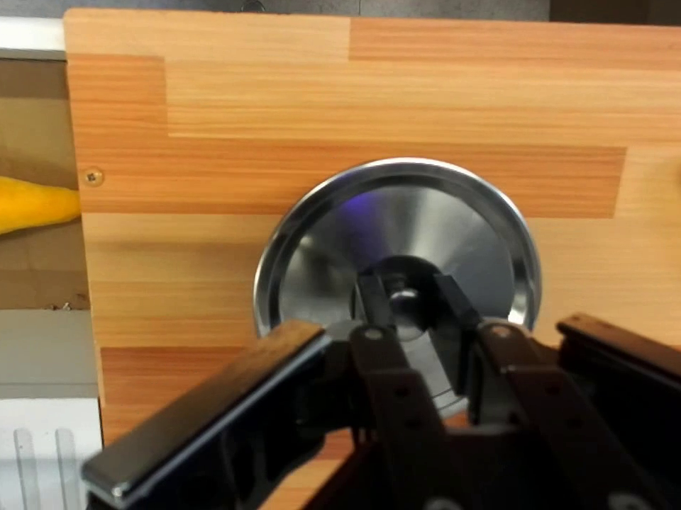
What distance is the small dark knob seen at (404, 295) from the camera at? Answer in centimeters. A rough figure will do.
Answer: 17 centimeters
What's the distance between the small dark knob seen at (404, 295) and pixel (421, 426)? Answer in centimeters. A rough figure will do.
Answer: 8 centimeters
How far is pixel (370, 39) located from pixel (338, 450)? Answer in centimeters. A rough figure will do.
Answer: 18 centimeters
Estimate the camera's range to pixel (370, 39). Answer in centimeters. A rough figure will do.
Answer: 20 centimeters
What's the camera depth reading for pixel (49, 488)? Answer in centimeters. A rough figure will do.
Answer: 24 centimeters
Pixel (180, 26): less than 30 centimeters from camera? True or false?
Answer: true
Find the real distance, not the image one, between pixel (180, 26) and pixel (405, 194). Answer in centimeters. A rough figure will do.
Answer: 10 centimeters
